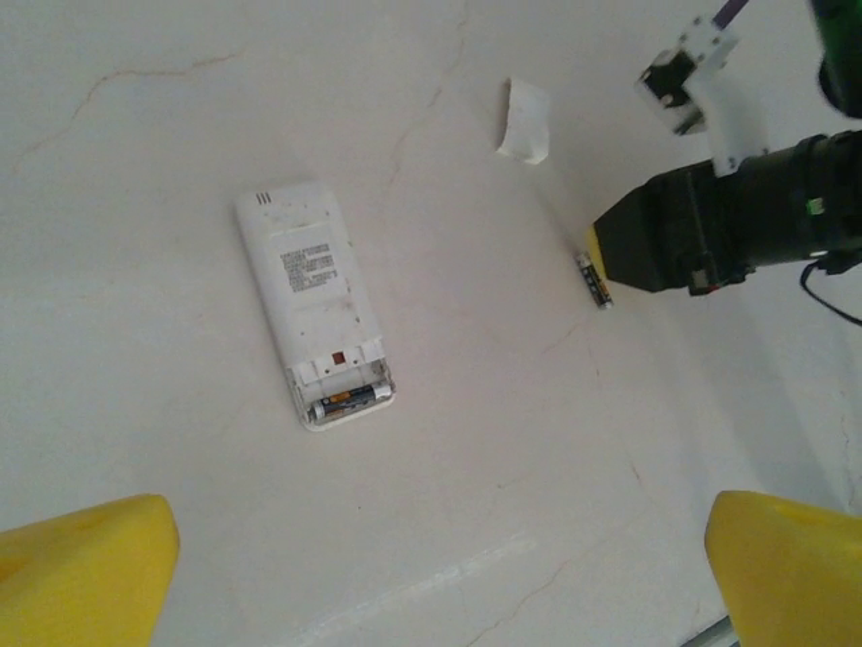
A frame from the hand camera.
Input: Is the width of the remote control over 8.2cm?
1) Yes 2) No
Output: 2) No
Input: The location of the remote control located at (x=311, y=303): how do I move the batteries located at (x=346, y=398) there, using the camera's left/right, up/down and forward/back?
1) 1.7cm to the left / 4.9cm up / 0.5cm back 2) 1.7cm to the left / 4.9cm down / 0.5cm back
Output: 1) 1.7cm to the left / 4.9cm up / 0.5cm back
